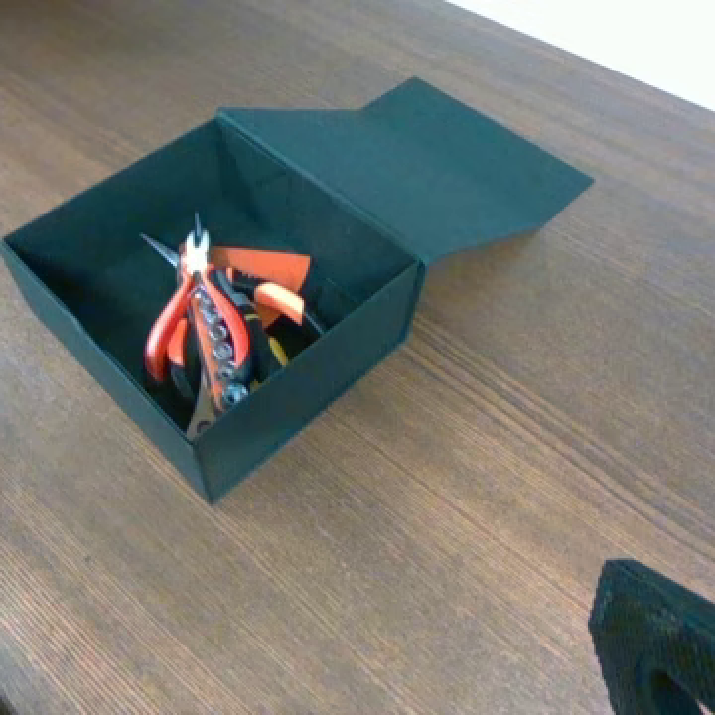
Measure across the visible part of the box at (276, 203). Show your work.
True size ≈ 21.3 cm
Opposite edges: (209, 124), (396, 345)
Size in the image = √((396 - 209)² + (345 - 124)²) = 289 px
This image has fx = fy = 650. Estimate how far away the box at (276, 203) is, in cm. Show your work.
Depth = focal length · true size / size in the image = 650 · 21.3 / 289 = 47.9 cm
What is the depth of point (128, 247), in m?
0.487
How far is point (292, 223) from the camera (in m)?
0.478
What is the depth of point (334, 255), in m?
0.461
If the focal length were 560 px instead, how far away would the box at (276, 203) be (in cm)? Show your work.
Depth = focal length · true size / size in the image = 560 · 21.3 / 289 = 41.3 cm
